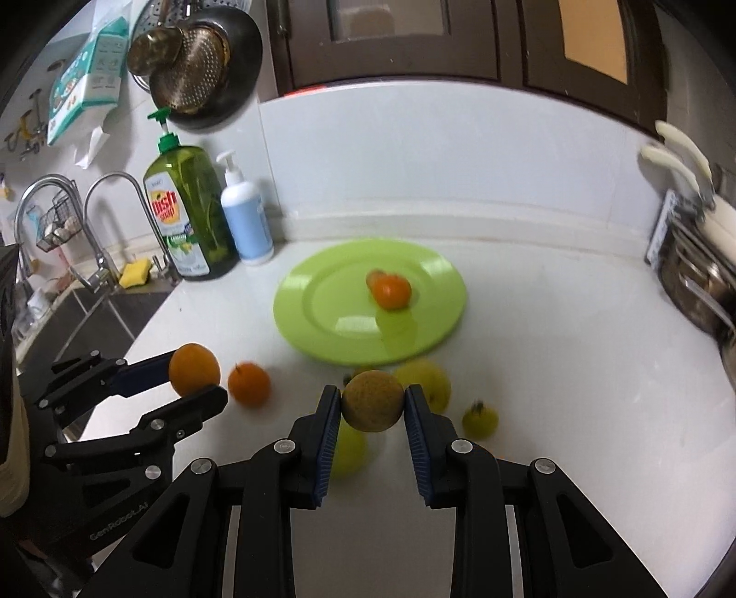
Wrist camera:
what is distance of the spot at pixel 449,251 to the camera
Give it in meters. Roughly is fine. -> 0.41 meters from the camera.
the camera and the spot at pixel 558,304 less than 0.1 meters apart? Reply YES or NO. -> NO
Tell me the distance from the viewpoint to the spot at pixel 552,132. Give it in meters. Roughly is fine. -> That's 0.29 meters.
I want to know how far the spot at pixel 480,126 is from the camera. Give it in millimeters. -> Depth: 315 millimeters.
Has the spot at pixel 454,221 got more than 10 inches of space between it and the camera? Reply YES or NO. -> YES
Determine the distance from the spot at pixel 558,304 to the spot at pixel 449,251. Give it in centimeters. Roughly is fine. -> Close to 18 centimeters.
